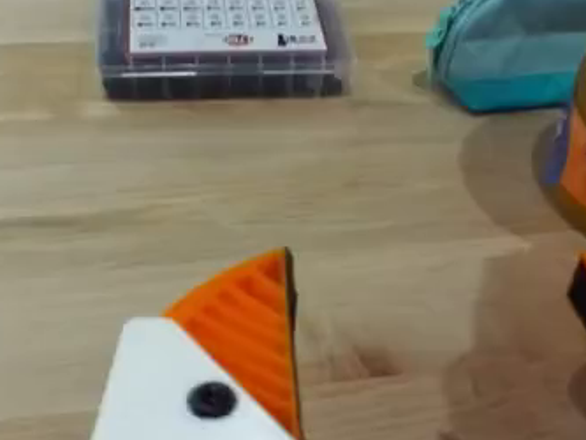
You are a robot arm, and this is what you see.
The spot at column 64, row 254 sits 32.7 centimeters from the camera.
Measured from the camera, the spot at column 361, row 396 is 37.5 centimeters away.
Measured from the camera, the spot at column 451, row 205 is 37.1 centimeters away.
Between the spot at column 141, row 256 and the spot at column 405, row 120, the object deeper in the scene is the spot at column 405, row 120.
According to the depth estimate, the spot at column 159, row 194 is 36.3 centimeters from the camera.
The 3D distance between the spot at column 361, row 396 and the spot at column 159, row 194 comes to 16.7 centimeters.
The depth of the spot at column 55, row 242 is 33.0 centimeters.
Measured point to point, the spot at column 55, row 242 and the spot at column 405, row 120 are 22.5 centimeters apart.
